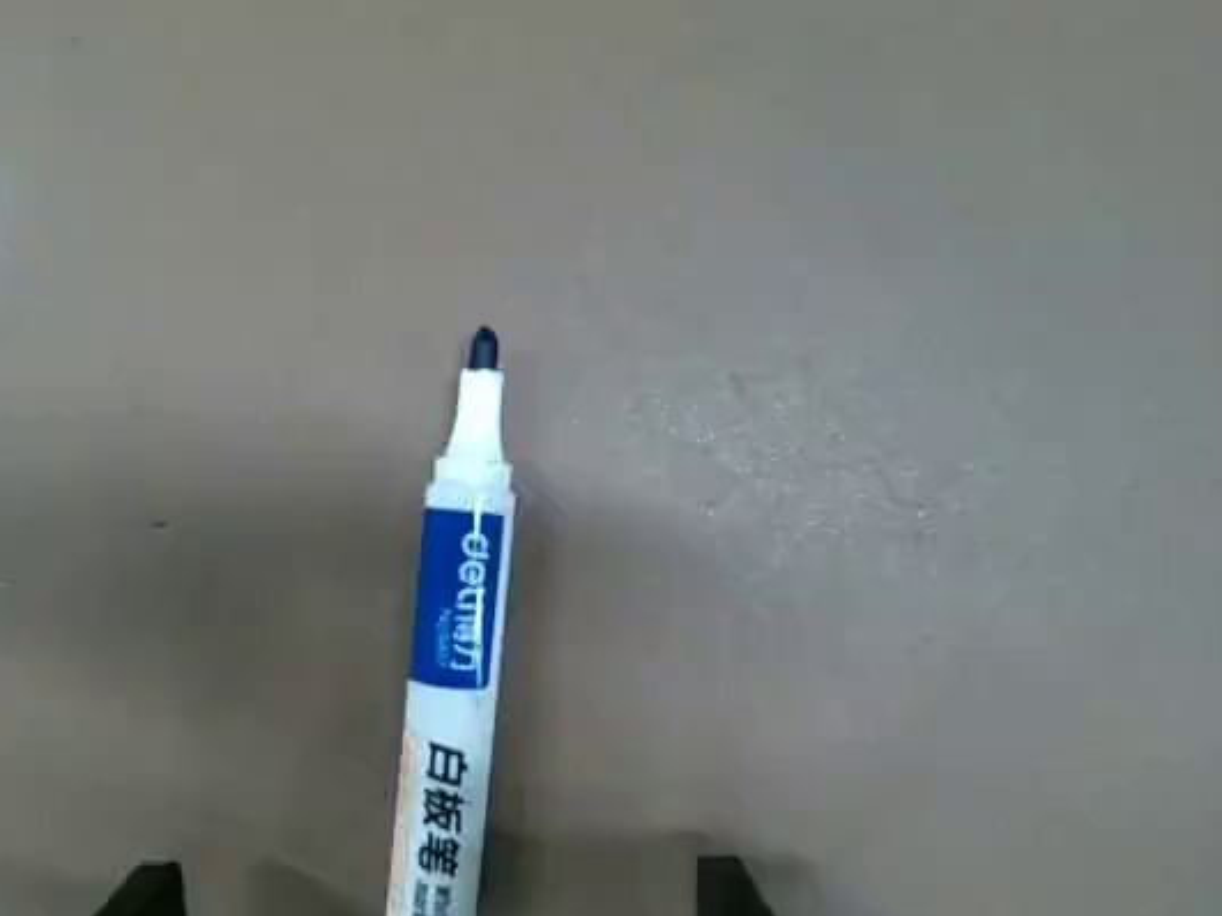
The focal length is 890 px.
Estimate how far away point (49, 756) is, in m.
0.160
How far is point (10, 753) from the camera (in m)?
0.160
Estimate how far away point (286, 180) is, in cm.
15.3
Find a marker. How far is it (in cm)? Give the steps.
Position in the image: (449, 716)
Edges: (405, 714), (495, 722)
Apparent size = √((495 - 405)² + (722 - 714)²) = 90 px
True size ≈ 1.5 cm
Depth = focal length × true size / apparent size = 890 × 1.5 / 90 = 14.8 cm
